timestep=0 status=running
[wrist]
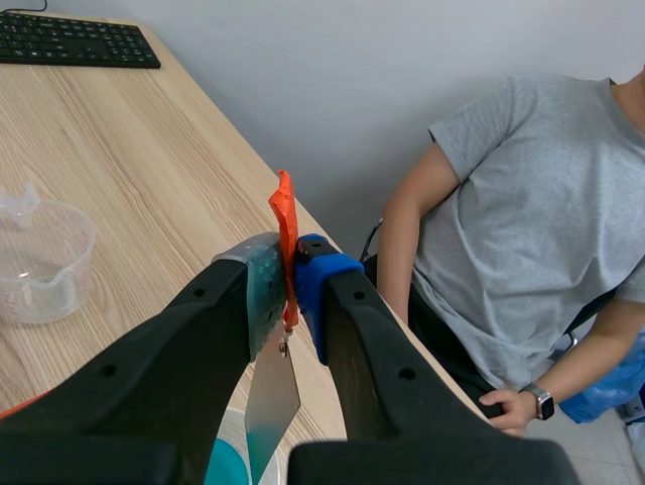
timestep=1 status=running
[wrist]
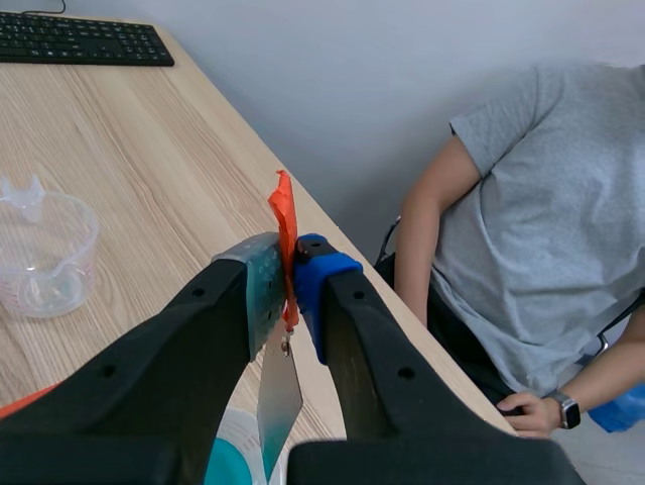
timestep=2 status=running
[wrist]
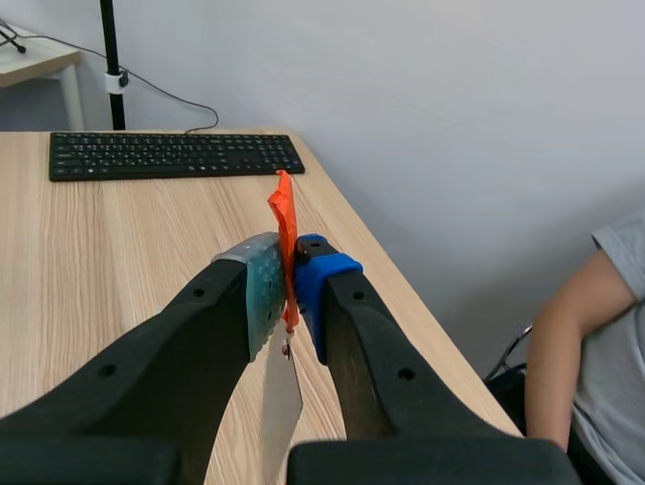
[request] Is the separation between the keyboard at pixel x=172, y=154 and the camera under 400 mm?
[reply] nope
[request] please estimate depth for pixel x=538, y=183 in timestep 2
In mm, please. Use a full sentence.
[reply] In camera coordinates, pixel x=538, y=183 in timestep 2 has a depth of 790 mm.
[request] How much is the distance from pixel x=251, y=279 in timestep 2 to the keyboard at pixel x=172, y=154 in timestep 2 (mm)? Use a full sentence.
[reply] The distance separating pixel x=251, y=279 in timestep 2 and the keyboard at pixel x=172, y=154 in timestep 2 is roughly 644 mm.
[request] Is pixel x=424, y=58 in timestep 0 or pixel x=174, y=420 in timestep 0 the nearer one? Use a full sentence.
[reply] From the camera's viewpoint, the closer of pixel x=424, y=58 in timestep 0 and pixel x=174, y=420 in timestep 0 is pixel x=174, y=420 in timestep 0.
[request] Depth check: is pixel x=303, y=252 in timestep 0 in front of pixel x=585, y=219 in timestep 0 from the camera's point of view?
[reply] yep
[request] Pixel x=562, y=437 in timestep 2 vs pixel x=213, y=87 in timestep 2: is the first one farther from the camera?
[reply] nope
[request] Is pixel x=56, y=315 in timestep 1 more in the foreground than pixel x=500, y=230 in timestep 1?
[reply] yep
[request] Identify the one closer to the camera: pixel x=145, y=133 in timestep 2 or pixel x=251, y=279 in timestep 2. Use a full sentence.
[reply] Of pixel x=251, y=279 in timestep 2 and pixel x=145, y=133 in timestep 2, the one nearer the lens is pixel x=251, y=279 in timestep 2.
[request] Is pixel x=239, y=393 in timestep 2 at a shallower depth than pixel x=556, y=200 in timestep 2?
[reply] yep
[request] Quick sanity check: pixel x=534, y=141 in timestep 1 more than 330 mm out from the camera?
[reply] yep
